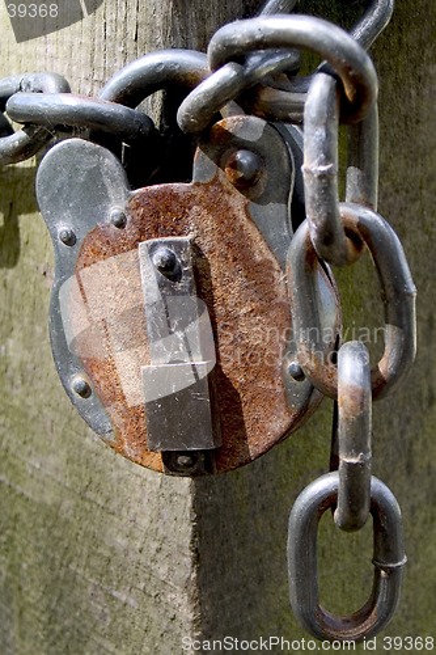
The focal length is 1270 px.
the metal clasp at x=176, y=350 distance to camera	33.3 centimeters
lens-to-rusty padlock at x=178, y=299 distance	33.2 centimeters
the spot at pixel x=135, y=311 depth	33.9 centimeters
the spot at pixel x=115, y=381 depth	34.5 centimeters
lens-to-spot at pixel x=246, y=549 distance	38.5 centimeters
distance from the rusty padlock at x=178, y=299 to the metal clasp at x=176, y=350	1.3 centimeters
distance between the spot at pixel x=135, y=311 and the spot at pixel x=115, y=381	2.1 centimeters
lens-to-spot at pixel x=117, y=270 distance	33.9 centimeters
